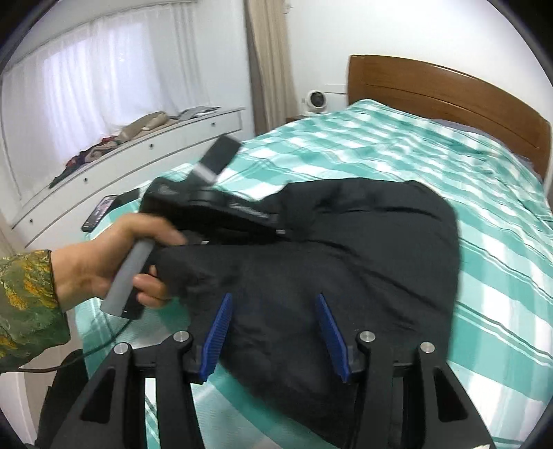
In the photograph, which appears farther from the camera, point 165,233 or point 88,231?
point 88,231

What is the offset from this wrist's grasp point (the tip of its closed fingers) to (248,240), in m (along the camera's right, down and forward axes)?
(-0.024, -0.035, 0.076)

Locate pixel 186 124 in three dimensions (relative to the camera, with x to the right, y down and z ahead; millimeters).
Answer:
(-726, -971, 1518)

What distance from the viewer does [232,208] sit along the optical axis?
0.184 metres

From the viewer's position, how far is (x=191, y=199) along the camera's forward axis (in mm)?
171

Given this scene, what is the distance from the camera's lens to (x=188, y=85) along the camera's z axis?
1780mm

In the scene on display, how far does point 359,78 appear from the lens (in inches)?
49.72

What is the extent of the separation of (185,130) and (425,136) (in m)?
1.771

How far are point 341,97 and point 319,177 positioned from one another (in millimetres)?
1610

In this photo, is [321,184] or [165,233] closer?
[165,233]

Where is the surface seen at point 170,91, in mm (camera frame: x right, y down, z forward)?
(-1081, -1574, 1689)

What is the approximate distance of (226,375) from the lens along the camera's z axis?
0.186 metres

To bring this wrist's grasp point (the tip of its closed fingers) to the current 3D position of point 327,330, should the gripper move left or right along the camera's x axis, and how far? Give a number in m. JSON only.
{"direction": "right", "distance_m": 0.025}

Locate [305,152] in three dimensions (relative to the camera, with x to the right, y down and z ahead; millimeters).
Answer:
(105, -279, 644)

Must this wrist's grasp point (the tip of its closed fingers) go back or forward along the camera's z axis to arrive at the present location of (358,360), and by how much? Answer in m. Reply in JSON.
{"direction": "back", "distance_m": 0.064}

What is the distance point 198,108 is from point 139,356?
219.3 cm

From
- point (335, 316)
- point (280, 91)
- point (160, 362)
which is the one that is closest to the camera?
point (160, 362)

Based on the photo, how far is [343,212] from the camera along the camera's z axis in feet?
0.748

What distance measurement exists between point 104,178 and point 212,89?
1.453m

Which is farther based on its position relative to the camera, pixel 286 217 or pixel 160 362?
pixel 286 217

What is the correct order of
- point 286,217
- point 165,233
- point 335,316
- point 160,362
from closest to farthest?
point 160,362
point 335,316
point 165,233
point 286,217

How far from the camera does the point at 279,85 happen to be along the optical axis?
173.0cm

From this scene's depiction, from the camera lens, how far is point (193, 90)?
1.843 meters

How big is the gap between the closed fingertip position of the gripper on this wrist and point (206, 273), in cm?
5.4

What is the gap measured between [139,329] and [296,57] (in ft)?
7.961

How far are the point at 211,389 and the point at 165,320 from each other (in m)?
0.110

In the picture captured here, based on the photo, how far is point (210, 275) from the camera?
0.150 metres
